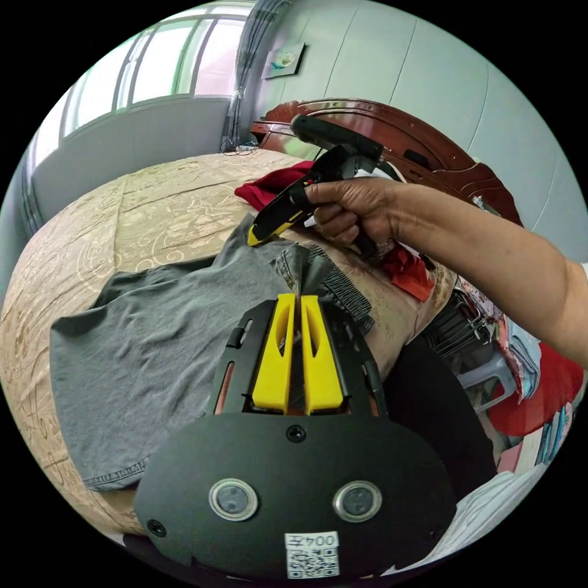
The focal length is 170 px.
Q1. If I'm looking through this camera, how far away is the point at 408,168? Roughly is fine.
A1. 67 centimetres

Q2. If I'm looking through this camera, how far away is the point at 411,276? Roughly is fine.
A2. 42 centimetres

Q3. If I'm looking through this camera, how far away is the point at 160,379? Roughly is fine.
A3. 18 centimetres

